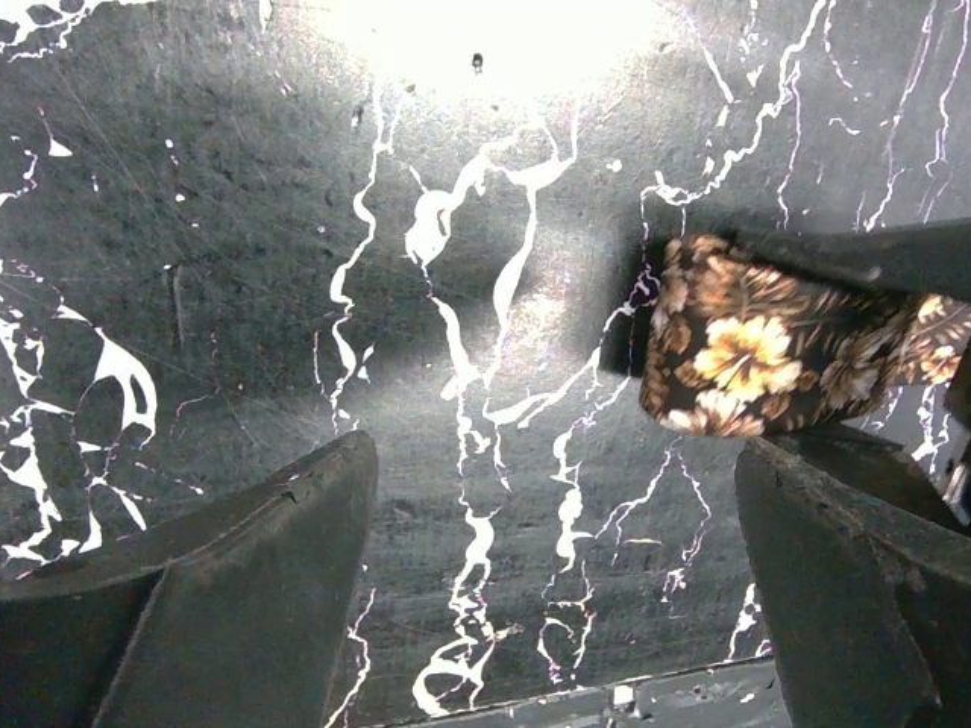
- How far are the gripper fingertips from the fabric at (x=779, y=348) (inches)? Just the number.
= 2.9
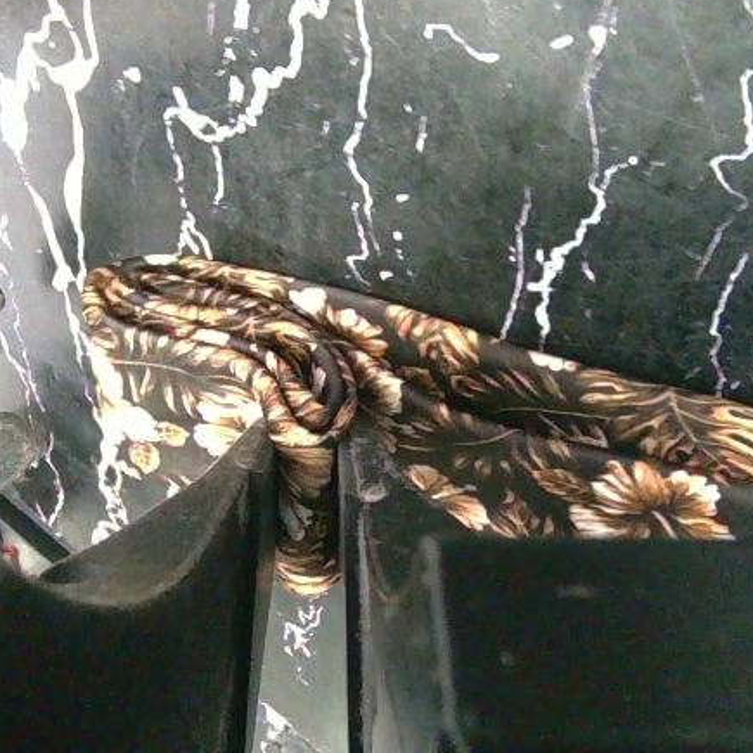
- How far are the gripper fingertips from the fabric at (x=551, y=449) (inches)? Just the number.
= 1.9
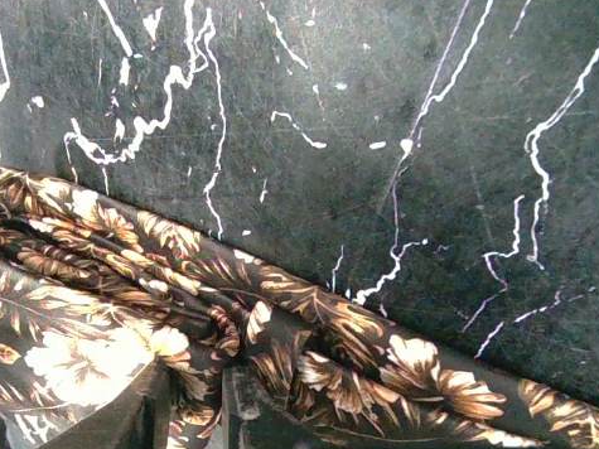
- How far are the gripper fingertips from the fabric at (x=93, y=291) (inches)? Just the number.
= 1.3
